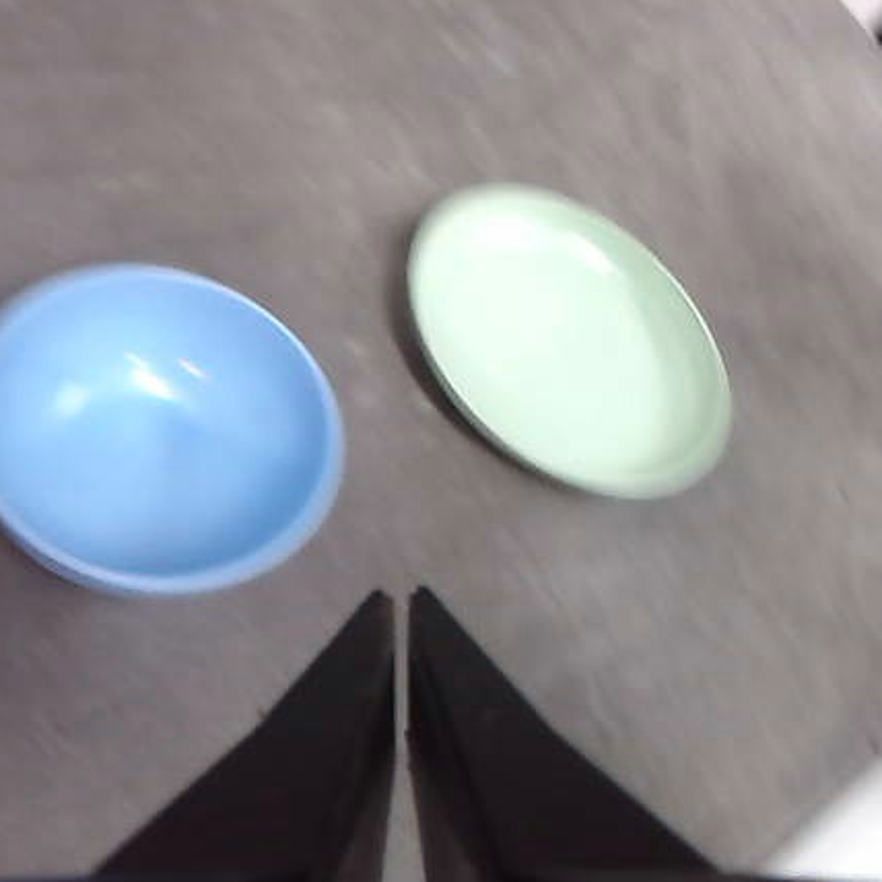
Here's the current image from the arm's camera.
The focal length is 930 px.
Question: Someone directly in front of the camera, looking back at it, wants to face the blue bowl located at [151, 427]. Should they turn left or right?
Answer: right

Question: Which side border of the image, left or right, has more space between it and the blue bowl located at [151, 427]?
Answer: right

